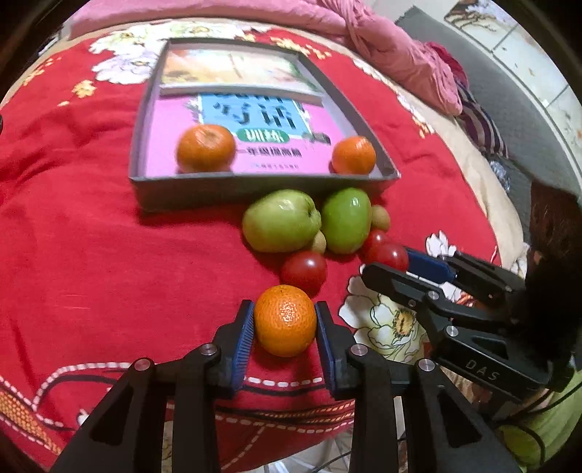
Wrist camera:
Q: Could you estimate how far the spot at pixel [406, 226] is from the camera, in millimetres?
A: The camera is 213 millimetres from the spot at pixel [406, 226].
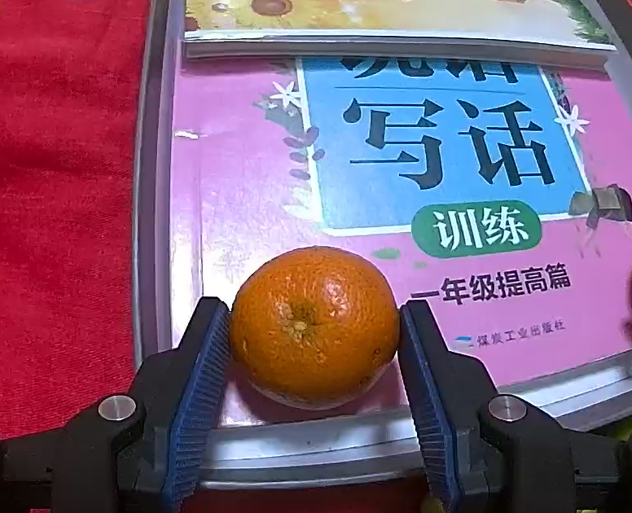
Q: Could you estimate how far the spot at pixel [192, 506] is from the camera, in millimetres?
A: The camera is 125 millimetres from the spot at pixel [192, 506].
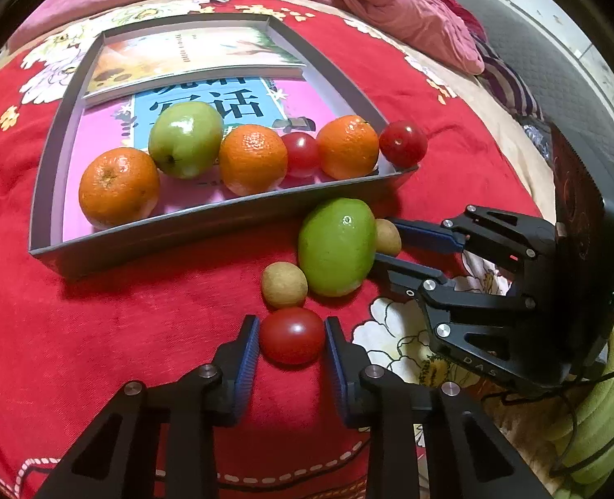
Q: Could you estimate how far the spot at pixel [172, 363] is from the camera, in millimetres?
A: The camera is 94 millimetres from the spot at pixel [172, 363].
